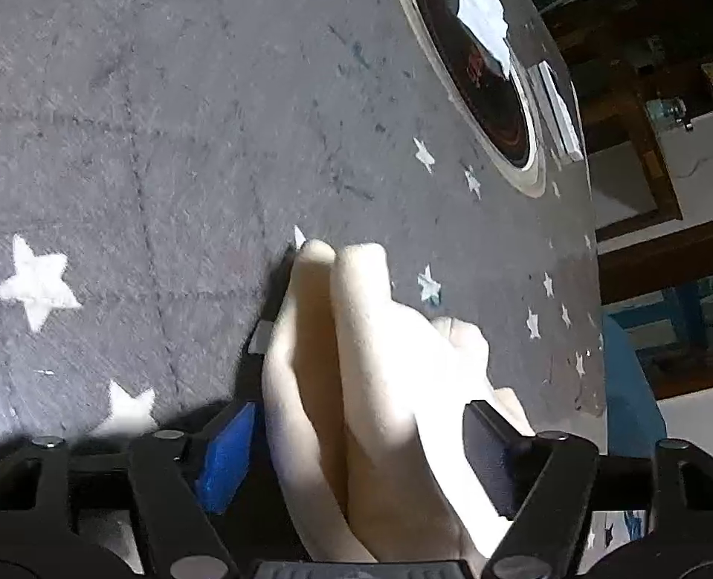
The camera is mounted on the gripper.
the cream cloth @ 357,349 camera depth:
15.1 cm.
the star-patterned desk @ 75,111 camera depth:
14.6 cm.
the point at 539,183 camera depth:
55.0 cm.
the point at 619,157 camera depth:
287.7 cm.
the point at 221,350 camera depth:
17.2 cm.
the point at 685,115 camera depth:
249.8 cm.
